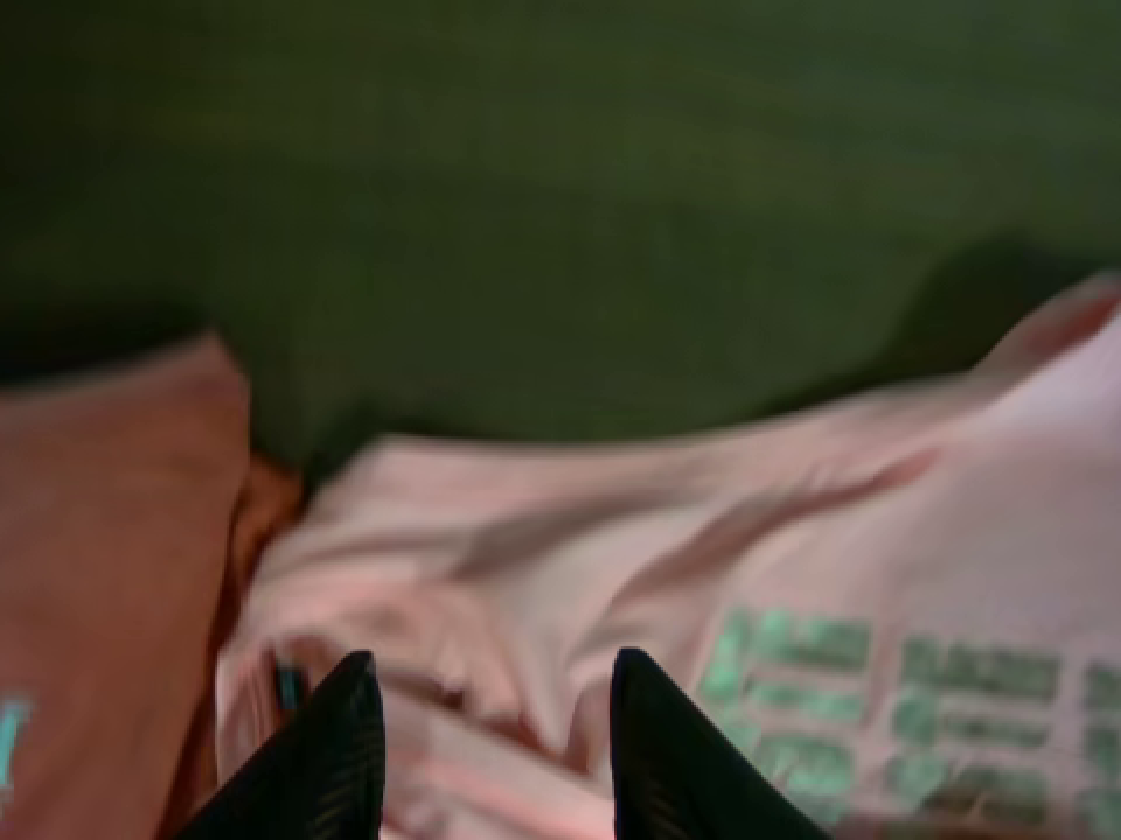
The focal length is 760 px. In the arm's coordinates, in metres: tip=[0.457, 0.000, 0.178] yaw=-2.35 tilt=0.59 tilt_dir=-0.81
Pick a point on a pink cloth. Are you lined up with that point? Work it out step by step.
Pink cloth: pixel (923, 570)
Going straight down, the gripper lands at: (486, 579)
Error right in the image ~ 0.170 m
Error up in the image ~ 0.004 m
Image right, in the arm's axes = (cos(yaw), sin(yaw)) = (cos(-2.35), sin(-2.35)) = (-0.703, -0.711)
Image up, in the arm's axes = (-sin(yaw), cos(yaw)) = (0.711, -0.703)
Move = error right * image right + error up * image up = 0.170 * (-0.703, -0.711) + 0.004 * (0.711, -0.703) = (-0.117, -0.124) m
New position = tip + move = (0.457, 0.000) + (-0.117, -0.124) = (0.340, -0.124) m
Distance to move = sqrt((-0.117)**2 + (-0.124)**2) = 0.170 m
Lined up (within 0.02 m)? 0.170 >= 0.02, so no
